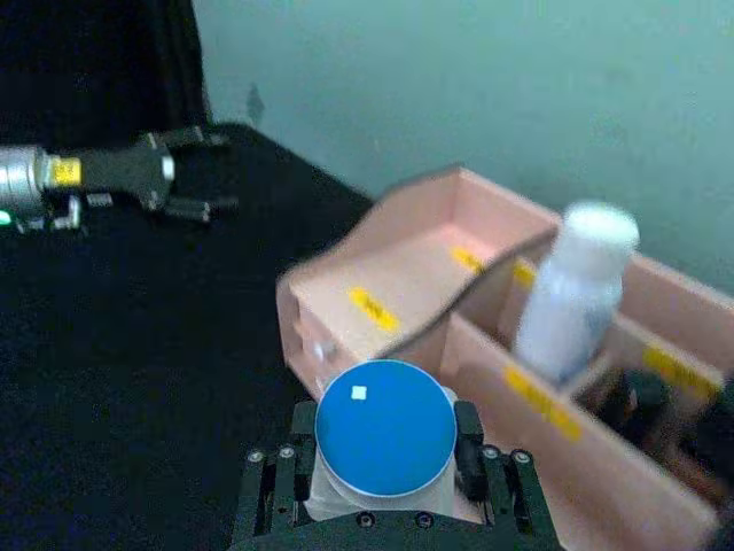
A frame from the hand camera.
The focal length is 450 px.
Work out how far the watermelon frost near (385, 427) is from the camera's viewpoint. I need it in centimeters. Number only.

14.8

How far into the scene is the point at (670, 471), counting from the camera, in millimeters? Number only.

220

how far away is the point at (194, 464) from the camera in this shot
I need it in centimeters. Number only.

31.6

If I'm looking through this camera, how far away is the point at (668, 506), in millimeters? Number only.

204

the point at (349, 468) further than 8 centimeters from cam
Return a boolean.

true

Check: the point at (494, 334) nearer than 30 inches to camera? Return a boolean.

true

